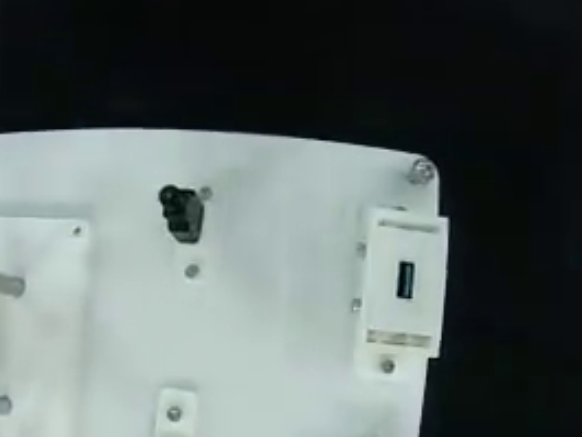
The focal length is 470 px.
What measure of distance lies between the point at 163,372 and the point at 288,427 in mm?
52

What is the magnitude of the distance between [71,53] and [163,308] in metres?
0.148

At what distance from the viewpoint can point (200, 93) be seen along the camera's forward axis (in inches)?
8.07

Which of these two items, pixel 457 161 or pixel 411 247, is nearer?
pixel 411 247

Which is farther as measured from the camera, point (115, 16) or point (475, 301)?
point (115, 16)

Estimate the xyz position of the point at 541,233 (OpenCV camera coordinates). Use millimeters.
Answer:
(110, 2, 186)

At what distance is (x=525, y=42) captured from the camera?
216 mm

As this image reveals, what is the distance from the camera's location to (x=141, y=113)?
20.3 cm

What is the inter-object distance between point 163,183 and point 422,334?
0.116 metres

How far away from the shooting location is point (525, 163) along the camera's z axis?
195 mm

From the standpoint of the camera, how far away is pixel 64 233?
177mm

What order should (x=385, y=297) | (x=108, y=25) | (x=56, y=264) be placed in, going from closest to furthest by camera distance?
(x=385, y=297) → (x=56, y=264) → (x=108, y=25)

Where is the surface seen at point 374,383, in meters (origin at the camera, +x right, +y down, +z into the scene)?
(0.031, 0.060, 0.161)

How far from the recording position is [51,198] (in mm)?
186

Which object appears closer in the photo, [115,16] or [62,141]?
[62,141]

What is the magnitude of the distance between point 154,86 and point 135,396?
0.452 ft

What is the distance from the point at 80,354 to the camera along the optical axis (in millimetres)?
165

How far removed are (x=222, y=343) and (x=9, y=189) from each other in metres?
0.124

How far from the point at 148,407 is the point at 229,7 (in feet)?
0.627

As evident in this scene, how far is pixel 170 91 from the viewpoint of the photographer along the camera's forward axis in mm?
206

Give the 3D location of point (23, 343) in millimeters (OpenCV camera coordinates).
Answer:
(-112, 46, 165)

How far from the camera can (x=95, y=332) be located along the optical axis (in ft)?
0.552

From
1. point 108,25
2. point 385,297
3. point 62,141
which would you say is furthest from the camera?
point 108,25
